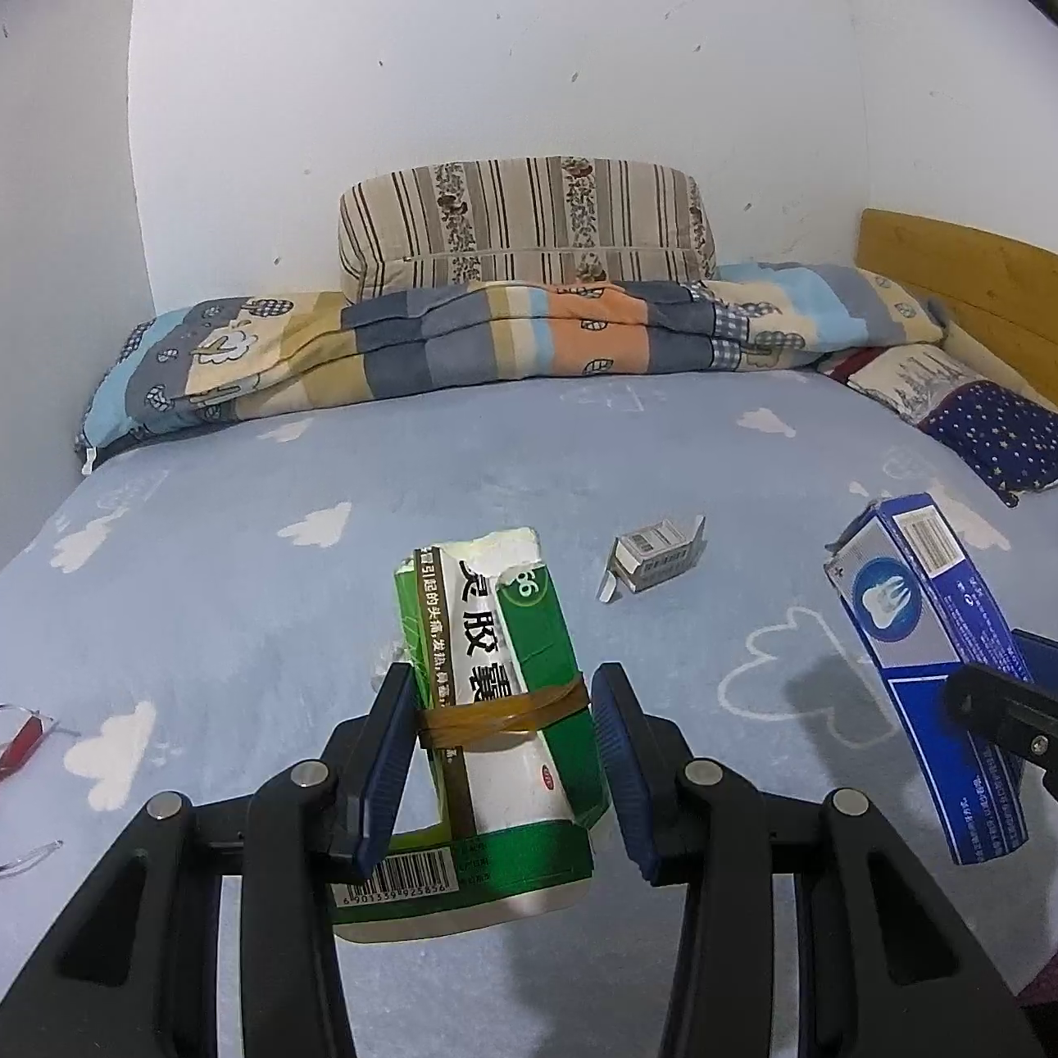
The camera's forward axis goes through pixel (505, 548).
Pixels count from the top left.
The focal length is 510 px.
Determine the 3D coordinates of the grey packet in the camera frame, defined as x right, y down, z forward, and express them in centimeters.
(10.2, 0.8, 34.2)

